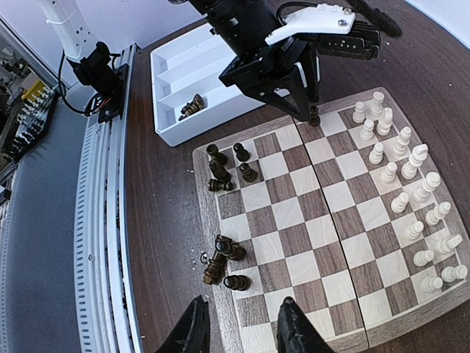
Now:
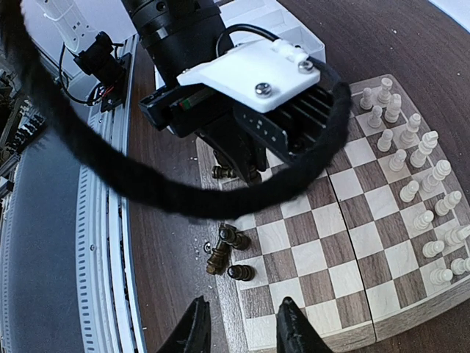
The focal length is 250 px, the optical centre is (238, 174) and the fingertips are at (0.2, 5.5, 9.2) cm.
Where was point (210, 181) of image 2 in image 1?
[206, 194]
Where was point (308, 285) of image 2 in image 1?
[302, 294]
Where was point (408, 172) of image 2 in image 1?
[399, 184]
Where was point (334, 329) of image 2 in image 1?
[328, 336]
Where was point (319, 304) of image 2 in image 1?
[313, 313]
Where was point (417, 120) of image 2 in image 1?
[408, 134]
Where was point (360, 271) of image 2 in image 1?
[353, 280]
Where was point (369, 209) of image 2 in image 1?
[361, 221]
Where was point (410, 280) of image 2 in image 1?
[401, 288]
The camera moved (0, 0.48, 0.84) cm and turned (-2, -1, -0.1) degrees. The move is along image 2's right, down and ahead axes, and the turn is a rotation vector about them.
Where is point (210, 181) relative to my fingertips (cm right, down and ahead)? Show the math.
In image 1: (206, 194)
Lens distortion: small
Corrected for the turn = (206, 194) rotated by (2, 1, 0.1) degrees = (210, 185)
Disparity in y = 185 - 181 = 4 px, too small to triangulate
Depth ≈ 29.8 cm
Right of the camera = (x - centre x) · depth / focal length = (210 - 238) · 29.8 / 250 = -3.3 cm
Down from the camera = (y - centre y) · depth / focal length = (181 - 174) · 29.8 / 250 = 0.8 cm
Offset = (right, down, depth) - fingertips = (-3.3, 0.8, 29.8) - (0.2, 5.5, 9.2) = (-3.5, -4.7, 20.6) cm
Is that point where the fingertips would close? no
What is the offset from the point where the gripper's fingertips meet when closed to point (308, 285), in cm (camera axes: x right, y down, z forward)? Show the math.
In image 1: (302, 294)
Lens distortion: too large to triangulate
Depth ≈ 21.4 cm
Right of the camera ≈ 6.6 cm
Down from the camera ≈ 10.5 cm
Offset = (right, down, depth) - fingertips = (6.6, 10.5, 21.4) - (0.2, 5.5, 9.2) = (6.4, 5.0, 12.2) cm
Is that point where the fingertips would close? no
